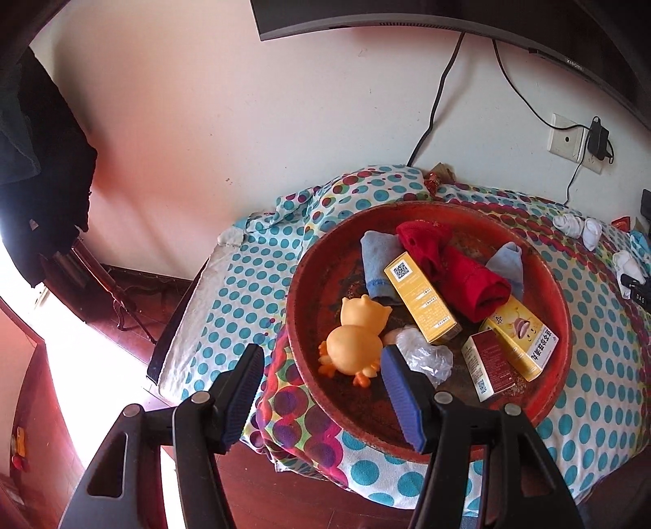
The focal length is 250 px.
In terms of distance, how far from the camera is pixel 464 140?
0.35m

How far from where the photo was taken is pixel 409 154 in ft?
1.38

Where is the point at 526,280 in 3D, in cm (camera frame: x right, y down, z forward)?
(27.4, -0.2, 25.1)

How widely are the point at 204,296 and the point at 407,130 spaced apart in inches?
21.61

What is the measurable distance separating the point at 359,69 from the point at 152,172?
0.69 metres

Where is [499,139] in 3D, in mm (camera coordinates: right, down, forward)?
(334, -266, 321)

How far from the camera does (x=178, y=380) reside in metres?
0.40

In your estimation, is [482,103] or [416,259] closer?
[416,259]

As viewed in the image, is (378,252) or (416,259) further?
(378,252)

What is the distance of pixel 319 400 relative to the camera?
0.590ft

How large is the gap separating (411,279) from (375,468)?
174mm

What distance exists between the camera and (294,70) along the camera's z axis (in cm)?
33.8

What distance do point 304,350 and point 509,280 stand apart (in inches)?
9.13

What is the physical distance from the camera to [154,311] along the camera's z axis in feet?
3.74

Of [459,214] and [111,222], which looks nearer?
[459,214]

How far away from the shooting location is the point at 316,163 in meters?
0.49

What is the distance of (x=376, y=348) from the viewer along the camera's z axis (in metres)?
0.20
